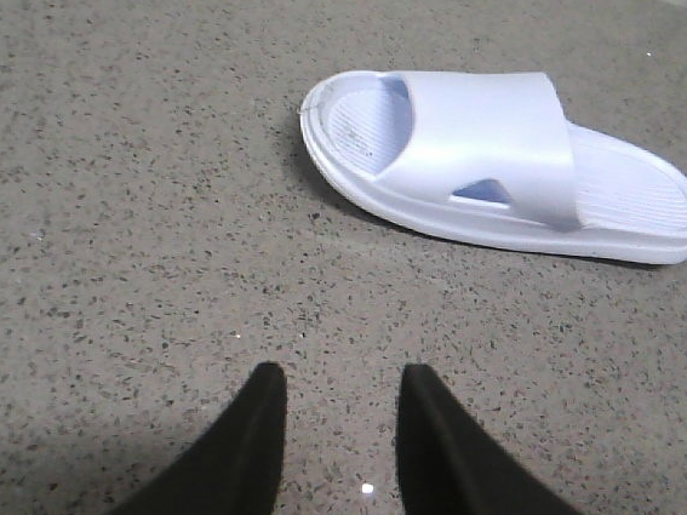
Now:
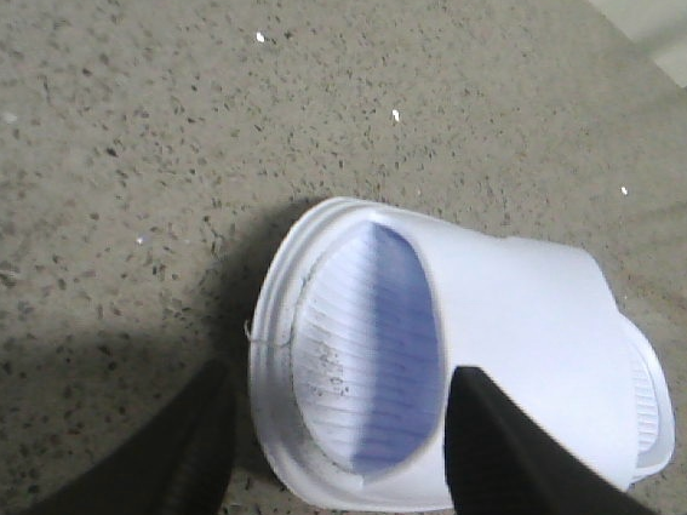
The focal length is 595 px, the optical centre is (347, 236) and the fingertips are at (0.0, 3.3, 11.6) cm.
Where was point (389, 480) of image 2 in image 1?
[388, 170]
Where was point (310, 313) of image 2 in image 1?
[338, 113]
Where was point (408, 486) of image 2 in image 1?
[404, 178]
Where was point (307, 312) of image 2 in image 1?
[336, 111]
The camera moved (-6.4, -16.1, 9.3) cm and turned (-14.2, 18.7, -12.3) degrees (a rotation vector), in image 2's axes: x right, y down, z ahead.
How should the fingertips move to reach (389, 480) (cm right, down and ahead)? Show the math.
Match in image 1: (388, 170)
Lens distortion: small
Corrected for the turn = (388, 170) rotated by (14.2, -18.7, 12.3) degrees = (219, -2)
Shift in y = -2 - 480 = -482 px
Pixels from centre = -2 - 236 = -238 px
Depth = (focal length * move down - pixels from centre * move ahead) / shift = (595 * (-16.1) - (-238) * 9.3) / (-482) = (-9579.5 - (-2213.4)) / (-482) = -7366.1 / (-482) = 15.3 cm
Right of the camera = (x - centre x) * depth / focal length = (389 - 347) * 15.3 / 595 = 1.1 cm
Down from the camera = (y - centre y) * depth / focal length = (480 - 236) * 15.3 / 595 = 6.3 cm
From the fingertips = (right, down, depth) - fingertips = (1.1, 6.3, 15.3) - (0.0, 3.3, 11.6) = (1.1, 3.0, 3.7) cm
Between the fingers? no
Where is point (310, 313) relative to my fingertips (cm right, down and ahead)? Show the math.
Match in image 1: (338, 113)
Lens distortion: small
Corrected for the turn = (338, 113) rotated by (14.2, -18.7, 12.3) degrees = (175, -87)
Shift in y = -87 - 313 = -400 px
Pixels from centre = -87 - 236 = -323 px
Depth = (focal length * move down - pixels from centre * move ahead) / shift = (595 * (-16.1) - (-323) * 9.3) / (-400) = (-9579.5 - (-3003.9)) / (-400) = -6575.6 / (-400) = 16.4 cm
Right of the camera = (x - centre x) * depth / focal length = (310 - 347) * 16.4 / 595 = -1.0 cm
Down from the camera = (y - centre y) * depth / focal length = (313 - 236) * 16.4 / 595 = 2.1 cm
From the fingertips = (right, down, depth) - fingertips = (-1.0, 2.1, 16.4) - (0.0, 3.3, 11.6) = (-1.0, -1.2, 4.8) cm
Between the fingers? no
